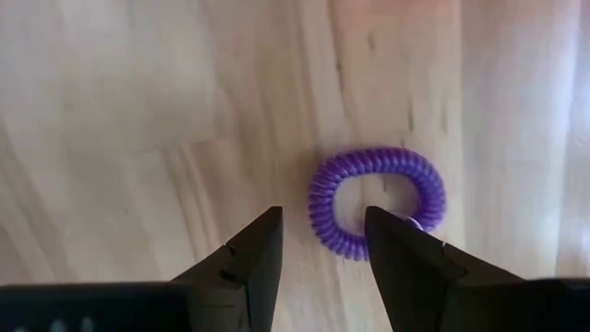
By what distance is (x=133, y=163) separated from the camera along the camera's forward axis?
0.384ft

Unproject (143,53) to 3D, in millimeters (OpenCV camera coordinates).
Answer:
(-56, -40, 106)

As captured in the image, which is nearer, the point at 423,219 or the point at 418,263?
the point at 418,263

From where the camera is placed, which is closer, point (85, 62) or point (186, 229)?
point (85, 62)

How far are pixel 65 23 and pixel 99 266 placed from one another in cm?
9.7

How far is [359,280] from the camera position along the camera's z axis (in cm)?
14.3

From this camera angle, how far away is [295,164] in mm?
124

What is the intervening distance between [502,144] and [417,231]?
72 mm

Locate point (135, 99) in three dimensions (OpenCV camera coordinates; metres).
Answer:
(-0.061, -0.025, 0.110)

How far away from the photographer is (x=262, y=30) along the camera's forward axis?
0.356 ft

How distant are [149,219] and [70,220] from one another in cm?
3.2

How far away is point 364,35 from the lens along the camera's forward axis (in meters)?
0.111

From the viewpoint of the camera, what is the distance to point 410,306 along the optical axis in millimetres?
73

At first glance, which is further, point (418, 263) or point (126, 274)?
point (126, 274)

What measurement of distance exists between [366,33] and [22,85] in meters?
0.125

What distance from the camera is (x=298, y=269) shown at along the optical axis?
13.9 cm

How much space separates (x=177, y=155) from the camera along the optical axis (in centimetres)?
11.8
